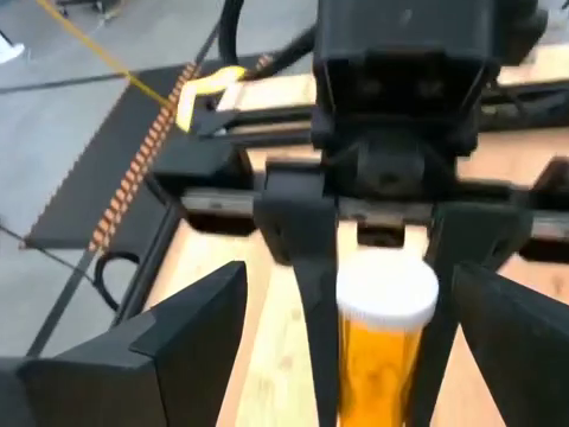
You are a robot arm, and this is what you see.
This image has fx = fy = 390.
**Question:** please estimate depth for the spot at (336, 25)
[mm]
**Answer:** about 103 millimetres

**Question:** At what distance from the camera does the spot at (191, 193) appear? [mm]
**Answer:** about 159 millimetres

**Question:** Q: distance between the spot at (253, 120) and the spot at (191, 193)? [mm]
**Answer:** about 488 millimetres

